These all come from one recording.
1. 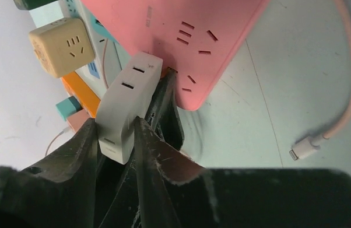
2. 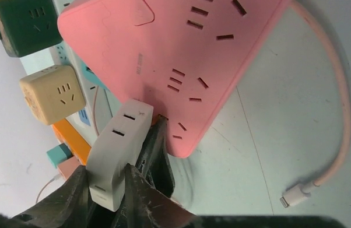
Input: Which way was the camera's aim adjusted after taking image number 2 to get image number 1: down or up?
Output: down
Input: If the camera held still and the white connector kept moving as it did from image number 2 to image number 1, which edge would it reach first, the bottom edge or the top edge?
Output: the top edge
